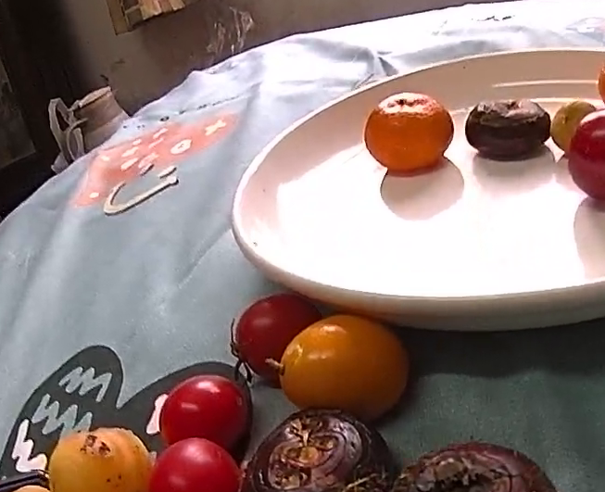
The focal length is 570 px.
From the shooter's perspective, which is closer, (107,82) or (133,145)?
(133,145)

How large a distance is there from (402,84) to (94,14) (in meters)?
1.463

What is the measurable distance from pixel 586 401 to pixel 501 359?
32 mm

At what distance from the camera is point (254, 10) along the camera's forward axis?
4.156ft

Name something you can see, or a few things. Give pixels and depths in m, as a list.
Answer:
- white plate (291, 266): 0.191 m

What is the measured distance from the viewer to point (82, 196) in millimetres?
452

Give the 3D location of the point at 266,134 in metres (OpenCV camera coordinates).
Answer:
(-0.029, -0.080, 0.409)

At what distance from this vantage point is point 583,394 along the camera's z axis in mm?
145

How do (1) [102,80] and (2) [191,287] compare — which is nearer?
(2) [191,287]

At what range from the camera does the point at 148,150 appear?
0.492m

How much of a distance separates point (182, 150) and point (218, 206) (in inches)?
4.80

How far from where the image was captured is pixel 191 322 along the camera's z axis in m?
0.256

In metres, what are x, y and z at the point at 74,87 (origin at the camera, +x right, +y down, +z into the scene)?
(-0.707, -0.501, 1.592)

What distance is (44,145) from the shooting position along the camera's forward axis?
1555 millimetres

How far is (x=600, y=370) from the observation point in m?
0.149

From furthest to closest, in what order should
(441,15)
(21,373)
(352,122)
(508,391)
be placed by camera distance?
(441,15) > (352,122) > (21,373) > (508,391)

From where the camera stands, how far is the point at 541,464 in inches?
5.20

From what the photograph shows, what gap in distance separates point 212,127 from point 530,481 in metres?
0.409
